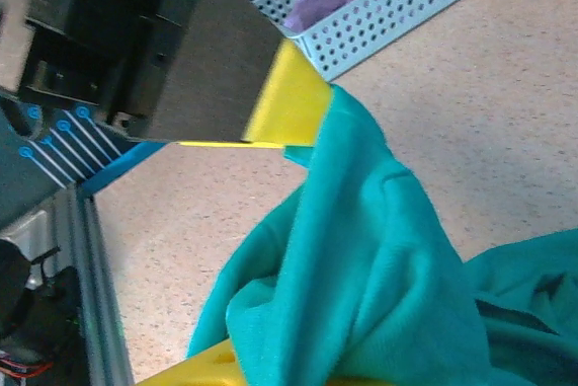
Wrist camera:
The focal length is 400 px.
### wrist camera vertical offset from the gripper's centerline to the teal cloth at (349, 283)
(Unit: centimetres) Number only. Use signs: + is up.
3

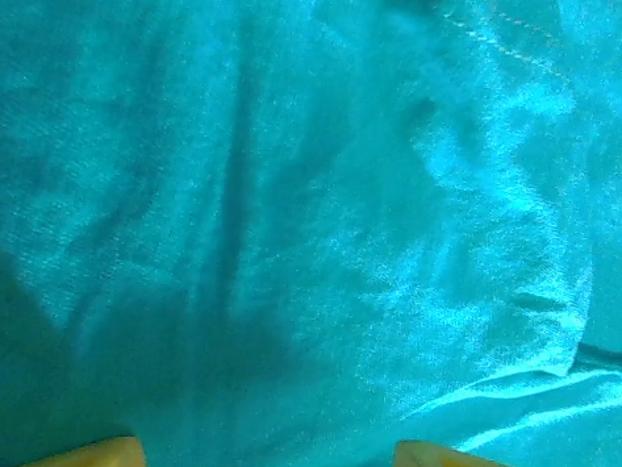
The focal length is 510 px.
### wrist camera vertical offset from the gripper's centerline to the teal cloth at (274, 222)
(Unit: centimetres) Number only. Count up as positive.
4

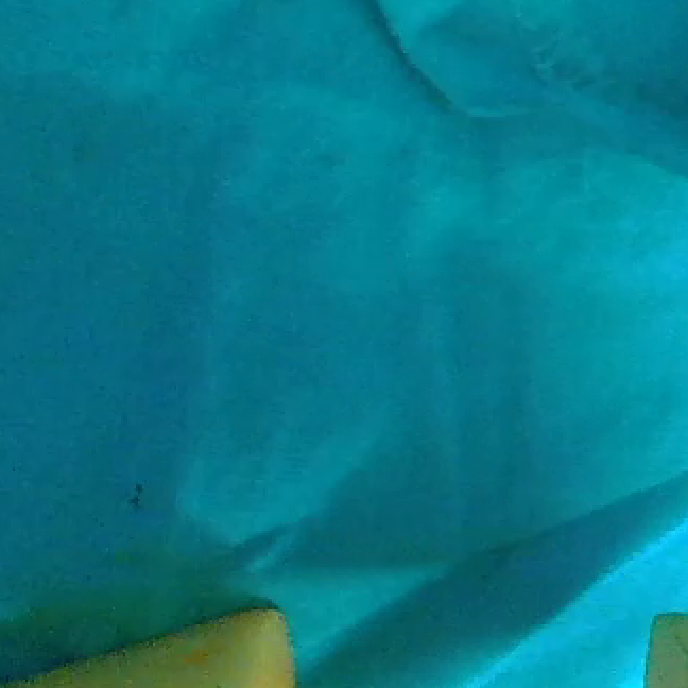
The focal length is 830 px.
### wrist camera vertical offset from the gripper's centerline to the cloth at (470, 255)
(Unit: centimetres) Number only. Use signs: + is up.
4

